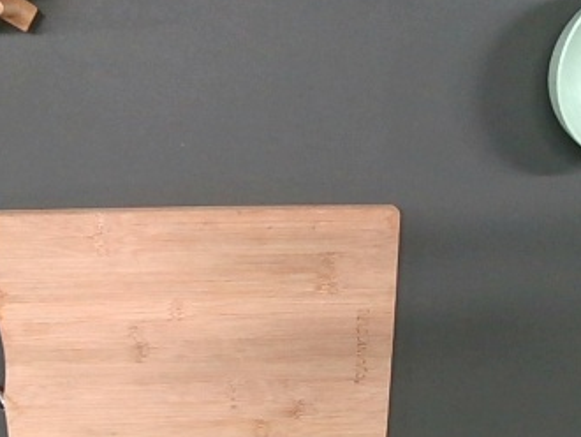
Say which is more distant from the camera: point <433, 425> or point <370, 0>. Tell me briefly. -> Between point <433, 425> and point <370, 0>, the one lying at greater depth is point <433, 425>.
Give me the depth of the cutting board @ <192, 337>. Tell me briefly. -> Looking through the camera, the cutting board @ <192, 337> is about 56.1 cm away.
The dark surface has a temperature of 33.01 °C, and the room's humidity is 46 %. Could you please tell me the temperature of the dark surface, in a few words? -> 33.01 °C
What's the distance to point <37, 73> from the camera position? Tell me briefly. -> The depth of point <37, 73> is 51.0 cm.
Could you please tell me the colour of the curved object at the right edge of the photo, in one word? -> Green
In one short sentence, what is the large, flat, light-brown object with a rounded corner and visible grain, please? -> It is a wooden cutting board.
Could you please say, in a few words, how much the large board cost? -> I can't tell from the photo.
